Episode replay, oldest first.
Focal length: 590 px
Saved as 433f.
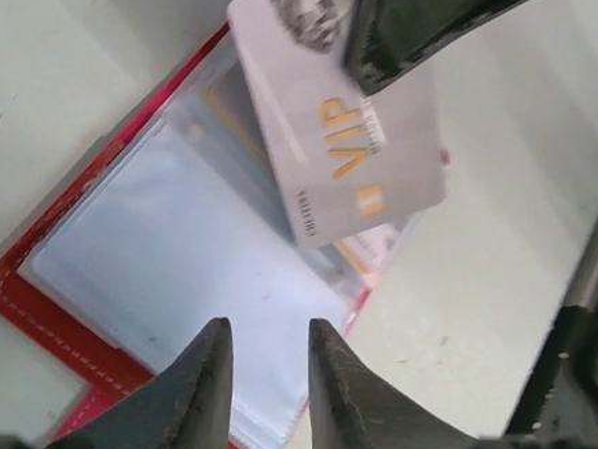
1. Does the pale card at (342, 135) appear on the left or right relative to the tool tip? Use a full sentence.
To reach the pale card at (342, 135), the hand has to go right.
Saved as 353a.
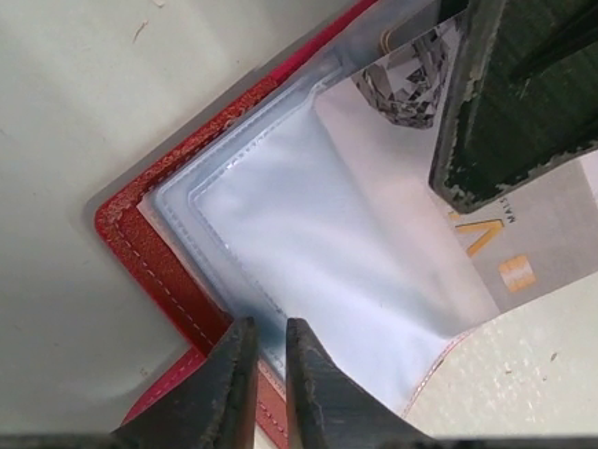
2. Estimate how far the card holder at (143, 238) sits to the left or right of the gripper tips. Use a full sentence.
To line the gripper up with the card holder at (143, 238), it needs to move 29 mm left.
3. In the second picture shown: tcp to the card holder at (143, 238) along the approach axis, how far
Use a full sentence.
The gripper's remaining advance to be level with the card holder at (143, 238) is 11 mm.
